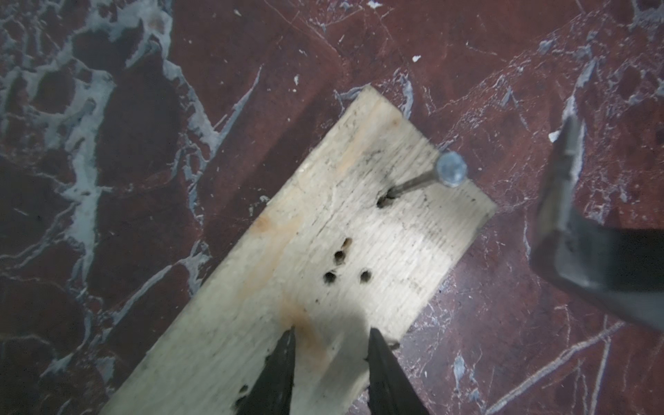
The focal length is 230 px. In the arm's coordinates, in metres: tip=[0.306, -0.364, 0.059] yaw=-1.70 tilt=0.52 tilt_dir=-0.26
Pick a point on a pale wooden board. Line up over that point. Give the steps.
Pale wooden board: at (266, 291)
Where the gripper would land: (330, 332)
Gap right in the picture ≈ -0.026 m
Gap up in the picture ≈ 0.017 m
Picture right, in the arm's axes = (cos(yaw), sin(yaw)) = (cos(-1.70), sin(-1.70)) = (-0.129, -0.992)
Picture up, in the arm's axes = (-sin(yaw), cos(yaw)) = (0.992, -0.129)
Move = gap right * picture right + gap up * picture up = -0.026 * (-0.129, -0.992) + 0.017 * (0.992, -0.129) = (0.020, 0.024) m
Goal = tip + move = (0.306, -0.364) + (0.020, 0.024) = (0.326, -0.340) m
Length of the move = sqrt(0.020^2 + 0.024^2) = 0.031 m
Lined up before moving (within 0.02 m)? 0.031 >= 0.02, so no
